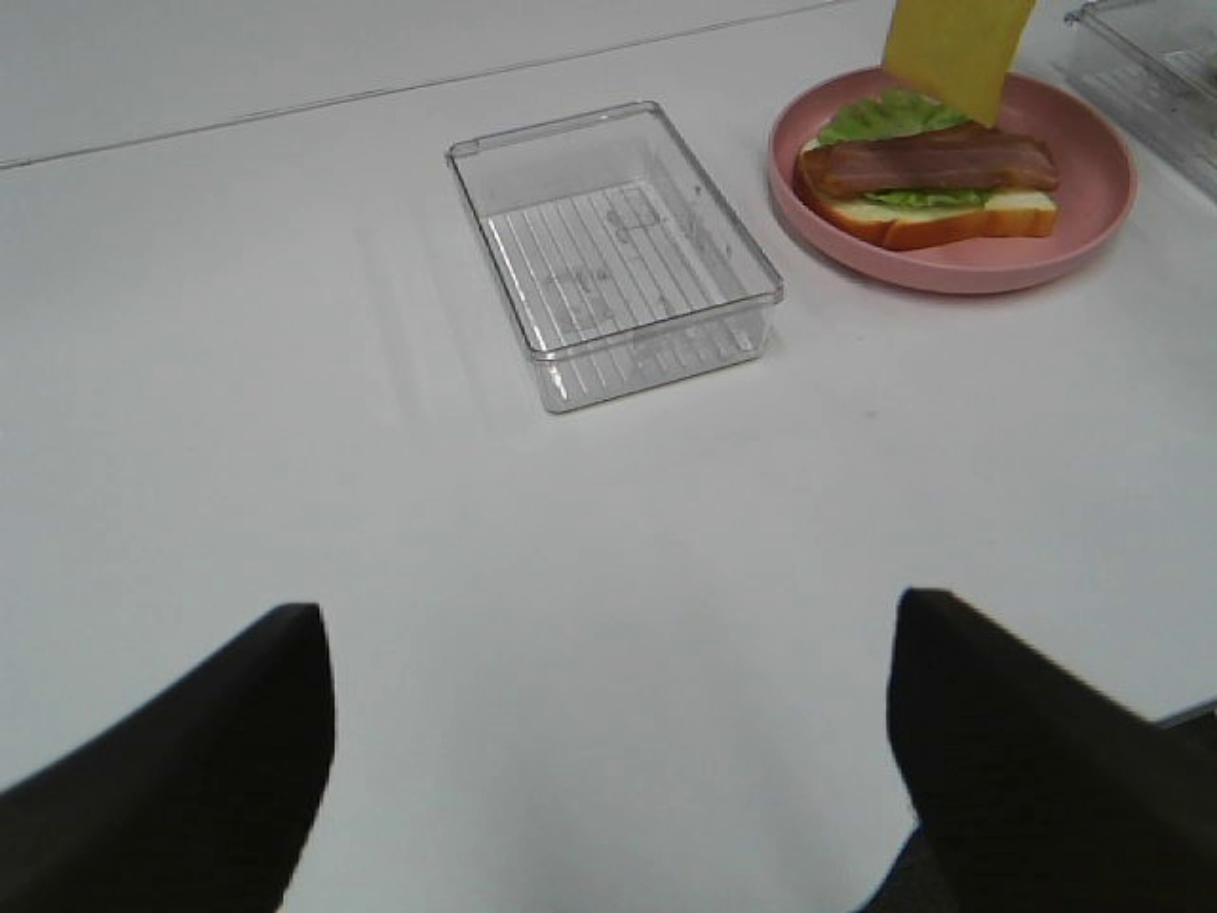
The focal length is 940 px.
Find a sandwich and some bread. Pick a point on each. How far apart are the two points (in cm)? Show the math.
Sandwich: pixel (902, 172), depth ≈ 54.7 cm
Bread: pixel (1012, 213), depth ≈ 53.7 cm
Difference across the image ≈ 6.5 cm
Depth difference = 54.7 − 53.7 = 1.0 cm
Straight-line distance = √(difference across the image² + depth difference²) = √(6.5² + 1.0²) = 6.6 cm
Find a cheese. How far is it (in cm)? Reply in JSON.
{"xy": [953, 48], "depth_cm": 48.3}
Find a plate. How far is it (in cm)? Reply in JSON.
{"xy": [1096, 191], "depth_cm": 55.6}
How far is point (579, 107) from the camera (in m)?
0.666
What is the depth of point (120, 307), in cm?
54.0
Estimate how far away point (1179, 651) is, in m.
0.380
